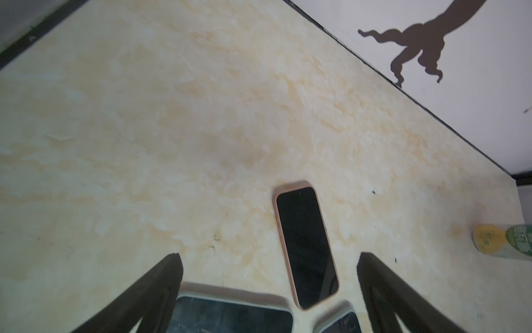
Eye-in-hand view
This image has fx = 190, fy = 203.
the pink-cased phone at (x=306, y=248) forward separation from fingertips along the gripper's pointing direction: 13cm
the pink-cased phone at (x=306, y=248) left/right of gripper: right
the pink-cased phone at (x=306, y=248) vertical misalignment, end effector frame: 14cm down
